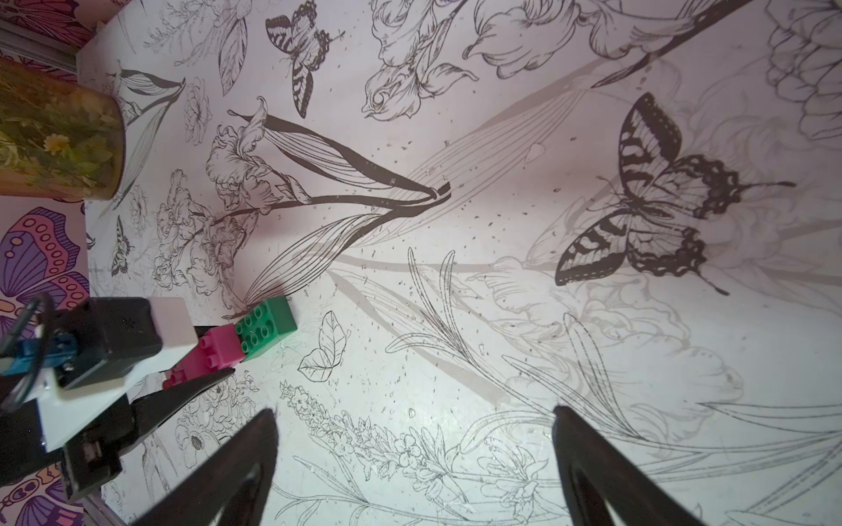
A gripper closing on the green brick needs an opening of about 3.3 centimeters.
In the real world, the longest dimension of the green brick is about 5.1 centimeters.
